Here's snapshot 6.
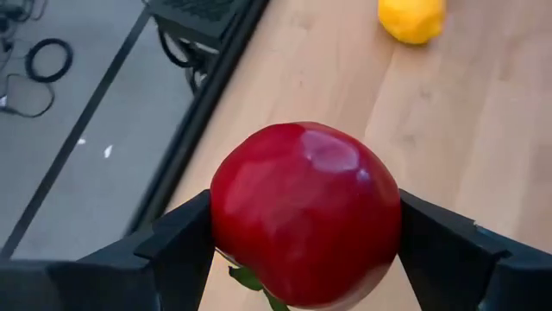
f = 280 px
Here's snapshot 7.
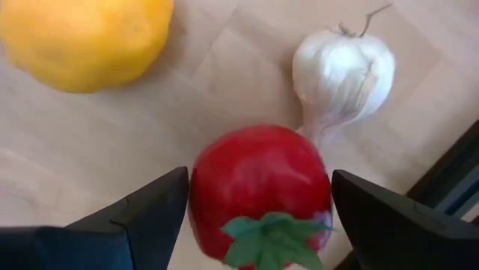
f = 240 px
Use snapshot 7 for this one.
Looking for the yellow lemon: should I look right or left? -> left
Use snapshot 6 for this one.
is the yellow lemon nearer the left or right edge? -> right
